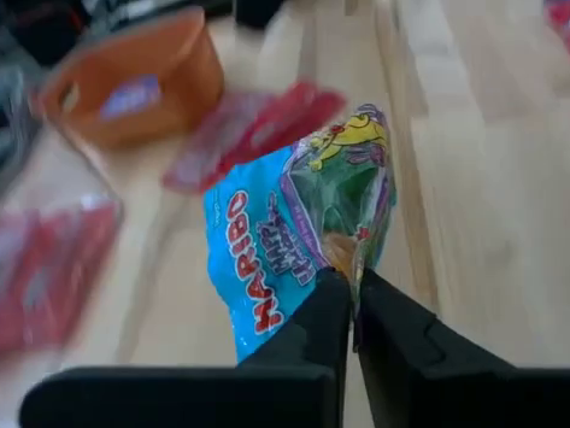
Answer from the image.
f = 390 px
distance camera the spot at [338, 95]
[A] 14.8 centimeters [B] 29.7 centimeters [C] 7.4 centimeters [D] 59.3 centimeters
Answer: B
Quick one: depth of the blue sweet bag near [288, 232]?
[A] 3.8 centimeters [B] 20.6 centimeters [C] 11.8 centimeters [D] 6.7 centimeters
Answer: C
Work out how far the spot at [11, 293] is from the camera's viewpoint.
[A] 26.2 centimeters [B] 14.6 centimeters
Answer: A
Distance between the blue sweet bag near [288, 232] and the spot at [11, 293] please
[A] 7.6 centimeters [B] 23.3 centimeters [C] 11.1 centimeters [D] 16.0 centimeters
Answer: B
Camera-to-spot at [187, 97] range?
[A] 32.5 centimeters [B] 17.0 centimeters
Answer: A
